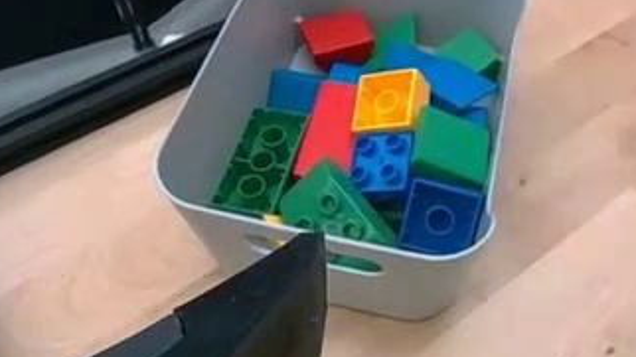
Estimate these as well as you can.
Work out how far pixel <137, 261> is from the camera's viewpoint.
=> approximately 339 mm
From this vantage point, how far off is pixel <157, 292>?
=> approximately 328 mm
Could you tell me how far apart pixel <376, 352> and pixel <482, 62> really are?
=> approximately 173 mm
